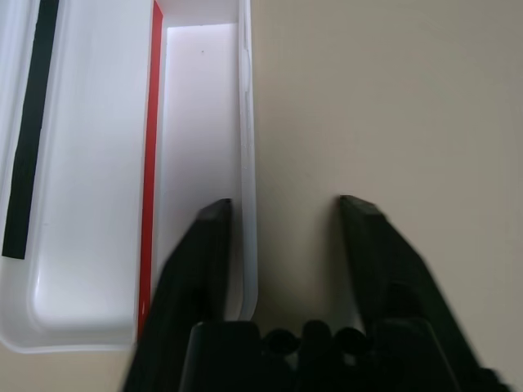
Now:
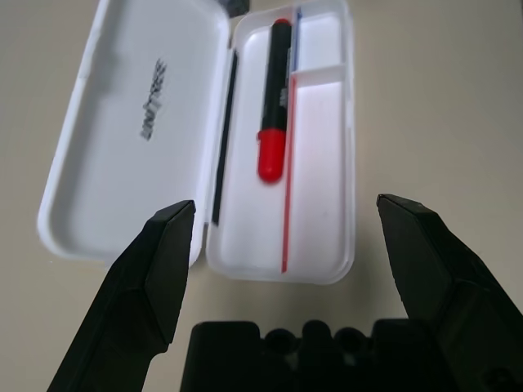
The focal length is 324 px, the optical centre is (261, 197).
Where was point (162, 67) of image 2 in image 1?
out of view
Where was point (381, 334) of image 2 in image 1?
on the gripper
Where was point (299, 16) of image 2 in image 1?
out of view
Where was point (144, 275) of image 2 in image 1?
on the gripper
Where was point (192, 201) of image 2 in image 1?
moved
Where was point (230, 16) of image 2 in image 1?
out of view
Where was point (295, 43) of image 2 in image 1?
out of view
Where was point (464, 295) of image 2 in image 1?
on the gripper
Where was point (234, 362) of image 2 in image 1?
on the gripper
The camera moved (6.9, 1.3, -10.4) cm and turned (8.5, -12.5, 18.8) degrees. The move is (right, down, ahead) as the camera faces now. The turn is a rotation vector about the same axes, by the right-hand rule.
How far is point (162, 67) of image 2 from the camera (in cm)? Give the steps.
In image 1: out of view, so can't triangulate
Depth by eye ≈ 20.2 cm
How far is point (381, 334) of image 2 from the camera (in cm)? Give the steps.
In image 1: it moves with the camera, so can't triangulate
Depth by eye ≈ 6.2 cm
